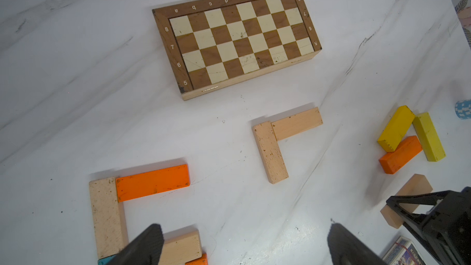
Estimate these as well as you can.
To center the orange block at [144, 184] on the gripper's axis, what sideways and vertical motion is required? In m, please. 0.136 m to the left and 0.070 m down
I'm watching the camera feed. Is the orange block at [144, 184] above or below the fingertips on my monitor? above
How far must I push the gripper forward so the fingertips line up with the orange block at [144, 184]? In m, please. 0.117 m
